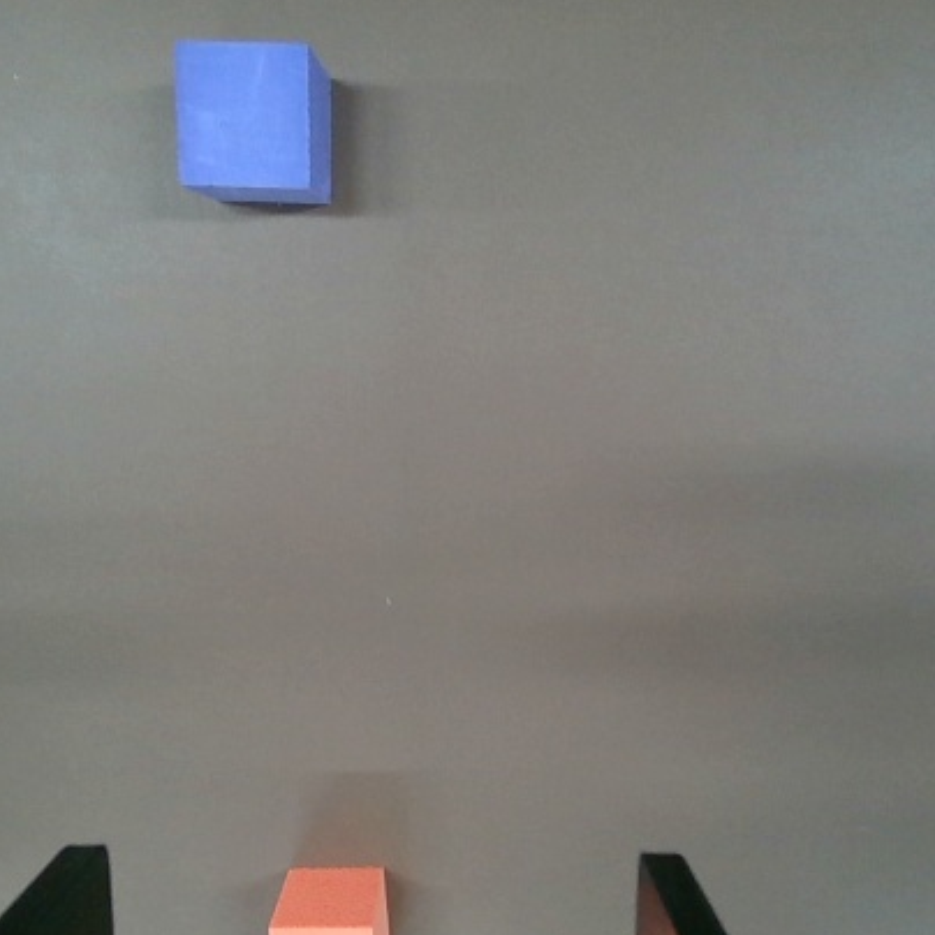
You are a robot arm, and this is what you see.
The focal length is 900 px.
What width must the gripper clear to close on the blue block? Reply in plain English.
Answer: The blue block: about 0.068 m.
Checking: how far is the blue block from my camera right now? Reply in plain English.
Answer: It's roughly 0.391 m from the lens.
